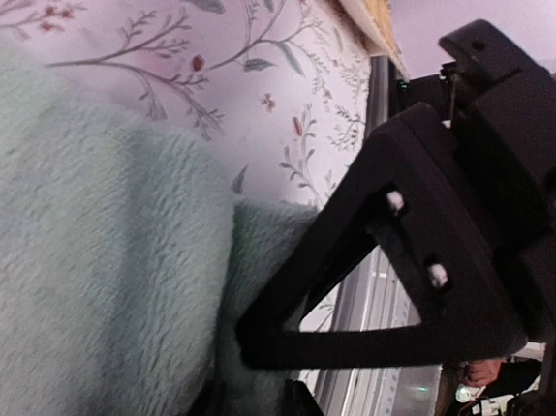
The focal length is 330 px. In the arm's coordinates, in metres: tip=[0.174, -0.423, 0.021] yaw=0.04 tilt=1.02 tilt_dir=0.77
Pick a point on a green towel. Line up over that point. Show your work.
Green towel: pixel (70, 342)
Where the gripper would land: (253, 394)
Gap right in the image ≈ -0.055 m
Gap up in the image ≈ 0.022 m
Image right, in the arm's axes = (cos(yaw), sin(yaw)) = (cos(0.04), sin(0.04)) = (0.999, 0.040)
Image up, in the arm's axes = (-sin(yaw), cos(yaw)) = (-0.040, 0.999)
Move = gap right · image right + gap up · image up = -0.055 · (0.999, 0.040) + 0.022 · (-0.040, 0.999) = (-0.056, 0.020) m
Target = tip + move = (0.174, -0.423) + (-0.056, 0.020) = (0.118, -0.403) m
Length of the move = √((-0.056)² + 0.020²) = 0.059 m
Lined up before the move (within 0.02 m)? 0.059 ≥ 0.02, so no
